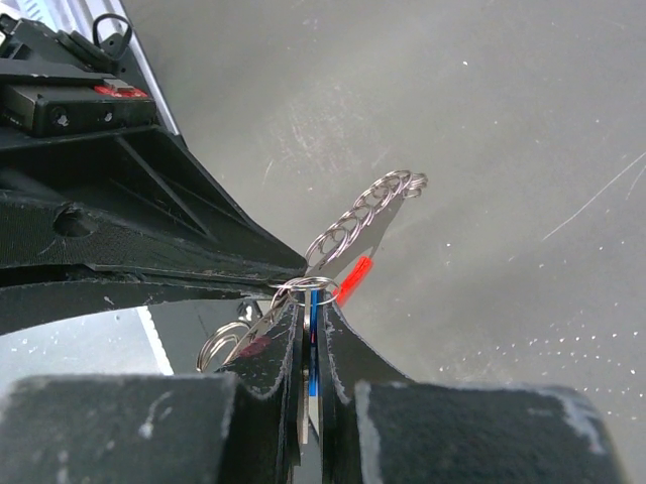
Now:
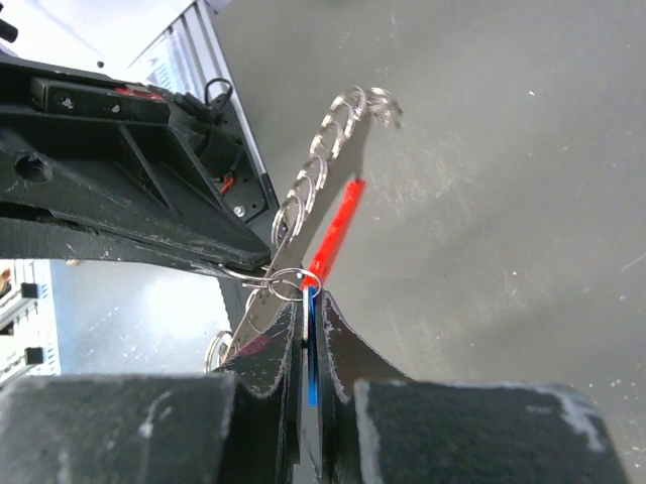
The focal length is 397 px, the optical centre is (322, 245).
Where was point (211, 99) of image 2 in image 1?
[101, 39]
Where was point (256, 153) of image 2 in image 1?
[166, 111]
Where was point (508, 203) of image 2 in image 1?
[442, 175]
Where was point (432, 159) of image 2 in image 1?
[367, 127]
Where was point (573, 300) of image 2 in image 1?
[500, 269]
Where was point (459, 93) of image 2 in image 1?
[394, 56]
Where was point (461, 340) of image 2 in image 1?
[399, 311]
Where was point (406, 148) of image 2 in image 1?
[339, 113]
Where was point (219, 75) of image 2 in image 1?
[109, 9]
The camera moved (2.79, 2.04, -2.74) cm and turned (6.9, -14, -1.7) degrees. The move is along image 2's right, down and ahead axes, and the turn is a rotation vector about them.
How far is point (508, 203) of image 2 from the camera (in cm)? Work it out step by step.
Same point in image 1: (442, 175)
Lens distortion: small
With the camera's turn undone = (442, 175) rotated by (-6.9, 14, 1.7) degrees = (558, 224)
Shift in x = 558 - 508 = 50 px
Pixels from centre = 558 - 322 = 236 px
Depth = (focal length * move right - pixels from centre * move ahead) / shift = (397 * 2.79 - 236 * (-2.74)) / 50 = (1107.63 - (-646.64)) / 50 = 1754.27 / 50 = 35.1 cm
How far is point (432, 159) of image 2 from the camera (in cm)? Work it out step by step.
Same point in image 1: (367, 127)
Lens distortion: small
With the camera's turn undone = (367, 127) rotated by (-6.9, 14, 1.7) degrees = (470, 175)
Shift in x = 470 - 432 = 38 px
Pixels from centre = 470 - 322 = 148 px
Depth = (focal length * move right - pixels from centre * move ahead) / shift = (397 * 2.79 - 148 * (-2.74)) / 38 = (1107.63 - (-405.52)) / 38 = 1513.15 / 38 = 39.8 cm
